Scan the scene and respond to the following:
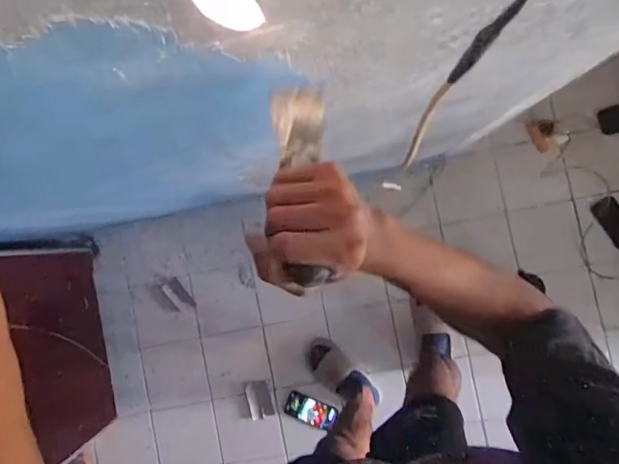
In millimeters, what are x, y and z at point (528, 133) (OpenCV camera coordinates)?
(670, -303, 1399)

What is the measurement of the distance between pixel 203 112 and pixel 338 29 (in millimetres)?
504

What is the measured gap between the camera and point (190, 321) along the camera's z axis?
1.51 metres

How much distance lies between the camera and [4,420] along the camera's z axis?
20.1 cm

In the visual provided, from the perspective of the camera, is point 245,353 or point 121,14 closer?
point 121,14

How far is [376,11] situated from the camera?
1.122 feet

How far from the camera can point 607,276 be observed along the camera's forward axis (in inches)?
56.81

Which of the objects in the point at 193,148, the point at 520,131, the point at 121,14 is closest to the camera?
the point at 121,14

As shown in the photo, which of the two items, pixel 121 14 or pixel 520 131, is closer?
pixel 121 14

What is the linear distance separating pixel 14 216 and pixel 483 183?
126.3cm

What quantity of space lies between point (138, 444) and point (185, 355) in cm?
35.3

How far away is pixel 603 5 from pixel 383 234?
1.014ft

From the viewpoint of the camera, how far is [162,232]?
1.49 meters

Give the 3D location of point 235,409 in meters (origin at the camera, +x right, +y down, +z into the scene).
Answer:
(-0.248, 0.594, 1.503)

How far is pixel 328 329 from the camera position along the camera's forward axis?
4.937 ft

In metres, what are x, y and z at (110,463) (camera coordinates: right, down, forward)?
(-0.679, 0.792, 1.524)

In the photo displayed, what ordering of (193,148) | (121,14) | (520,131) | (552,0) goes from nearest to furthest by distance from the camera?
1. (121,14)
2. (552,0)
3. (193,148)
4. (520,131)

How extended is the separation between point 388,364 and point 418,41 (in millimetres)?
1244

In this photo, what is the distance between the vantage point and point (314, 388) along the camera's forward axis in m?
1.49

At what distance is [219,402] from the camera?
150.4 centimetres

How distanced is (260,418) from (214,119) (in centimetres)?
106.2

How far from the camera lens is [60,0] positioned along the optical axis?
0.25 meters

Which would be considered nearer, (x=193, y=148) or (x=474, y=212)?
(x=193, y=148)
